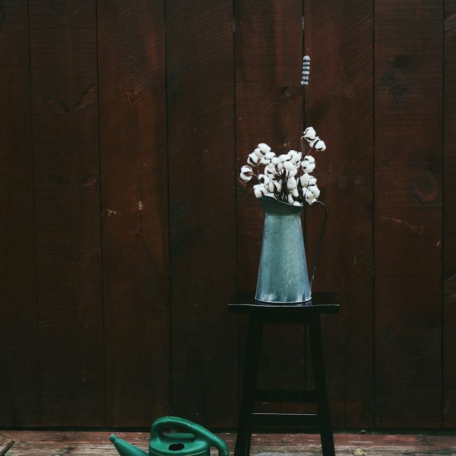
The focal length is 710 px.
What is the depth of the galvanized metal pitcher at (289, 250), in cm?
203.9
